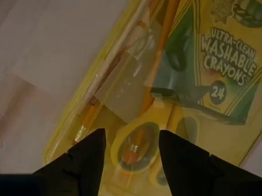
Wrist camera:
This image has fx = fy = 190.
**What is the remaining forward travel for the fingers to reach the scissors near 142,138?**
5.2 cm

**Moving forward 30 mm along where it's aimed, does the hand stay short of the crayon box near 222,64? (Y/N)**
Y

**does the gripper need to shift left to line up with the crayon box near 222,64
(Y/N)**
N

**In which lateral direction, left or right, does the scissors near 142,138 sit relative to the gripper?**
right

